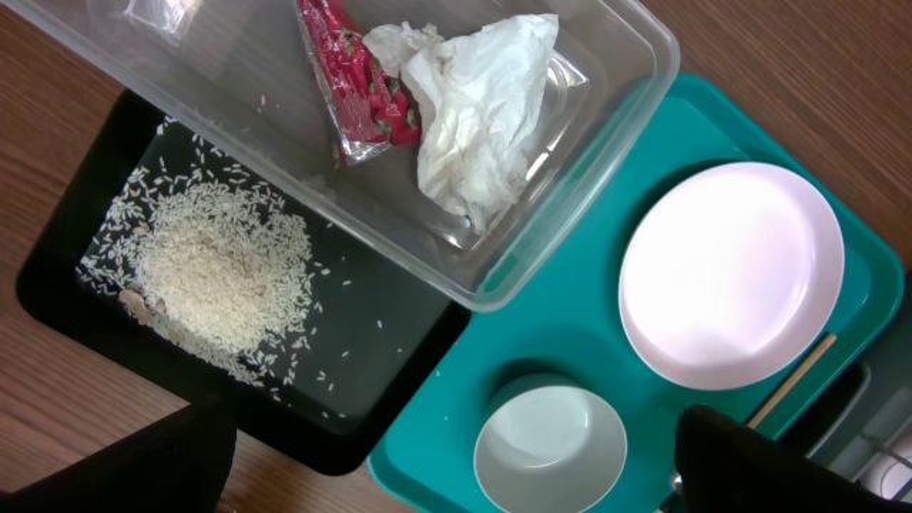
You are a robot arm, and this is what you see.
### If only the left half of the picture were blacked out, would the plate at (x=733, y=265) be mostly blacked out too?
No.

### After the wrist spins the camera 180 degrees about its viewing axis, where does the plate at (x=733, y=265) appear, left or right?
Left.

